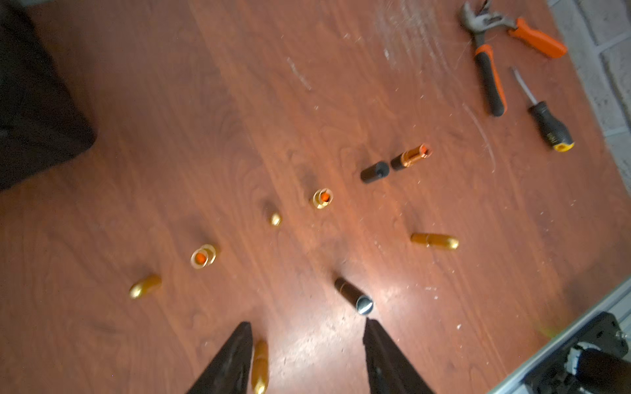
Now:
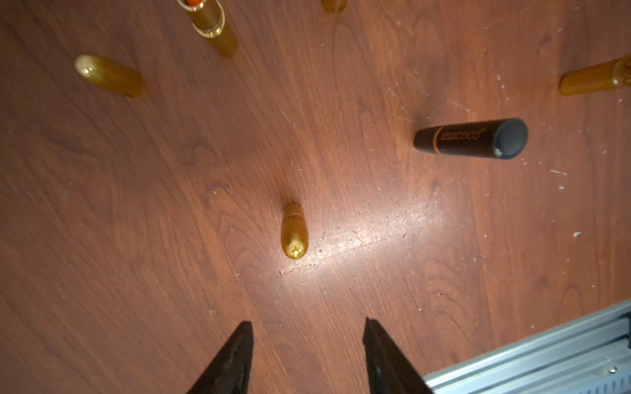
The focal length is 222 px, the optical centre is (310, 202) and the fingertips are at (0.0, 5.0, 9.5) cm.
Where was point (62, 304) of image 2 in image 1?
out of view
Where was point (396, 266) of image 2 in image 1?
[341, 375]
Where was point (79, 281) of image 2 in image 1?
out of view
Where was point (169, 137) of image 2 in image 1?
[176, 312]
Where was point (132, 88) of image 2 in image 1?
[155, 287]
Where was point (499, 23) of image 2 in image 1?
[367, 216]
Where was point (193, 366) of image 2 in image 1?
out of view
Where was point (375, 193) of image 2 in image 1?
[316, 324]
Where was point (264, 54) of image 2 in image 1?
[237, 253]
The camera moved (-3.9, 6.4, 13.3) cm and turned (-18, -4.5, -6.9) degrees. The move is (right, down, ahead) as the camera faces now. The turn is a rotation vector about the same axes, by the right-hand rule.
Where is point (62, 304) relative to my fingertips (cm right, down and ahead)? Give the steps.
In image 1: out of view, so can't triangulate
Depth ~ 20.5 cm
Right of the camera ~ -23.1 cm
Down from the camera ~ 8.8 cm
Offset = (right, down, depth) - fingertips = (-23.1, 8.8, 20.5) - (0.0, 5.0, 9.5) = (-23.1, 3.8, 11.0) cm
Between the fingers? no
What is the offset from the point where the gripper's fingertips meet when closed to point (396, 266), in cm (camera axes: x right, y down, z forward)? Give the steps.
In image 1: (341, 375)
Lens distortion: small
With the camera's turn undone = (341, 375) rotated by (18, 4.5, 6.9) degrees = (338, 287)
Disparity in x = 338 - 396 = -58 px
Pixels from centre = 338 - 310 = 28 px
Depth = (focal length * move right - pixels from centre * move ahead) / disparity = (222 * (-3.9) - 28 * 13.3) / (-58) = (-865.8 - 372.4) / (-58) = -1238.2 / (-58) = 21.3 cm
Right of the camera ~ 8.3 cm
Down from the camera ~ 5.8 cm
Offset = (right, down, depth) - fingertips = (8.3, 5.8, 21.3) - (0.0, 5.0, 9.5) = (8.3, 0.8, 11.8) cm
Between the fingers? no
